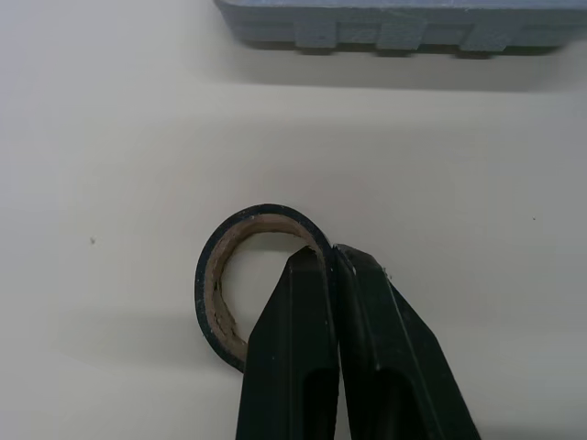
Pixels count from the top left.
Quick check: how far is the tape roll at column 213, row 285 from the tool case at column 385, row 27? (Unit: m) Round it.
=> around 0.09 m
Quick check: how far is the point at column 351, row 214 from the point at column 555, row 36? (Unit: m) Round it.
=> around 0.08 m
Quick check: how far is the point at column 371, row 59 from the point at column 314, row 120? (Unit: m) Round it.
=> around 0.03 m
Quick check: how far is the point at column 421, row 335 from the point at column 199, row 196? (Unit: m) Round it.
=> around 0.07 m
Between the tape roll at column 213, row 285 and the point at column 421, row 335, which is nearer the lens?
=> the point at column 421, row 335
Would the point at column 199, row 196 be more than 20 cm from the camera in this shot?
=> no
